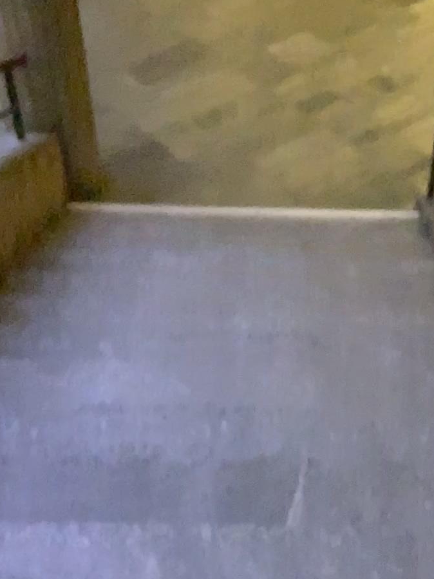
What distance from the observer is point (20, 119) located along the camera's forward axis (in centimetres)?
495

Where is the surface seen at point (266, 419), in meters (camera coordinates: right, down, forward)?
(0.14, 0.37, 2.89)

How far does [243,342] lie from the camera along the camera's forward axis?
3.42 metres

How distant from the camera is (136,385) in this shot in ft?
10.2

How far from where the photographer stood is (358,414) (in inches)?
115

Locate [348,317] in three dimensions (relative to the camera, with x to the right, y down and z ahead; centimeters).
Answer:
(47, 10, 363)

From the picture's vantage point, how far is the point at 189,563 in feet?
7.15

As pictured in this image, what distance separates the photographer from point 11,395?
303 centimetres

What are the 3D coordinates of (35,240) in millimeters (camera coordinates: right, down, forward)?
(-804, -214, 4673)

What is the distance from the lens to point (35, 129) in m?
5.05

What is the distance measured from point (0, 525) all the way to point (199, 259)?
6.91ft

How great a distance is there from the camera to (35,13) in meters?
5.02

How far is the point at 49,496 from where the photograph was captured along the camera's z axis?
98.7 inches
